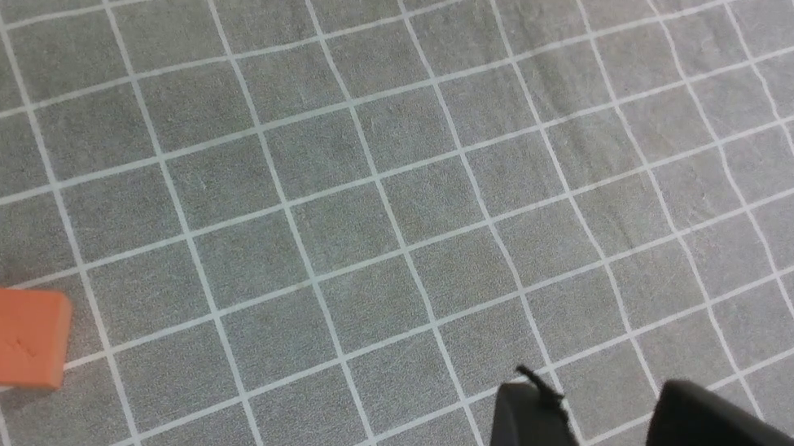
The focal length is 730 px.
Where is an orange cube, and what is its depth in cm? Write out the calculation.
Pixel: (10, 336)
Endpoints: (8, 386), (16, 288)
Size in the image = sqrt((16 - 8)**2 + (386 - 288)**2) = 98 px
Physical size ~ 3.7 cm
Depth = focal length * physical size / size in the image = 730 * 3.7 / 98 = 27.6 cm
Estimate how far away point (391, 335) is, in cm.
34.7
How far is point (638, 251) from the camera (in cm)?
38.9
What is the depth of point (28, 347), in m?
0.279
